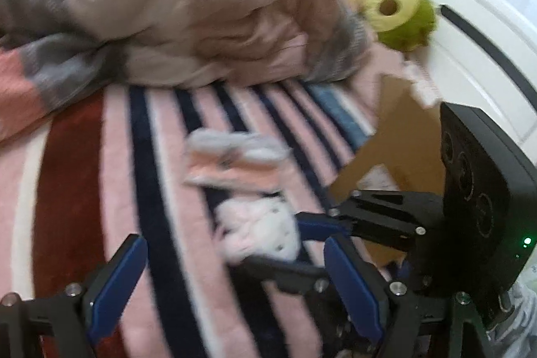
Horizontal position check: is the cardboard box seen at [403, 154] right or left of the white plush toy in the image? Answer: right
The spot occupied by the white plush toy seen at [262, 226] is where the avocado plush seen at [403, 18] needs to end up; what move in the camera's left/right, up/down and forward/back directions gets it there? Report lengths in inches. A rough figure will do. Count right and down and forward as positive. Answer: -20, 19, -16
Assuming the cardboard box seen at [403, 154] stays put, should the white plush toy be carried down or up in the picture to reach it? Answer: up
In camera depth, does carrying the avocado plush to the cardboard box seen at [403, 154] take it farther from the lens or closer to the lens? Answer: closer
